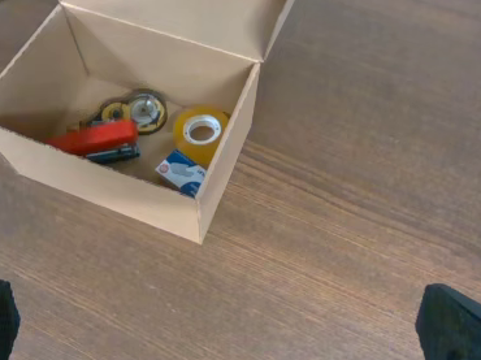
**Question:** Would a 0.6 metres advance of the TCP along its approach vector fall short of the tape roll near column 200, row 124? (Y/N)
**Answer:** N

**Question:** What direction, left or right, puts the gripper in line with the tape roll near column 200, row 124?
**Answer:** left

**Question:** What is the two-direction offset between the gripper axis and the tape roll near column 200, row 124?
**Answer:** 0.020 metres to the left; 0.083 metres down

